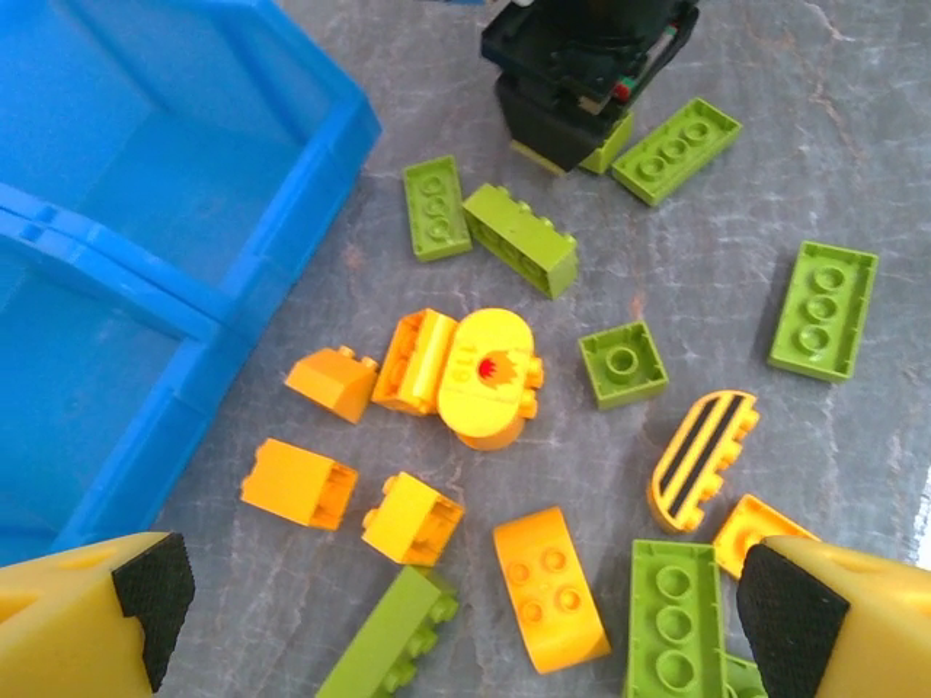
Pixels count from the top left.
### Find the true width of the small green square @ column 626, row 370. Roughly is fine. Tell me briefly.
Just about 3 centimetres.

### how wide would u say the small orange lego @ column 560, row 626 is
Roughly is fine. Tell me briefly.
3 centimetres, roughly.

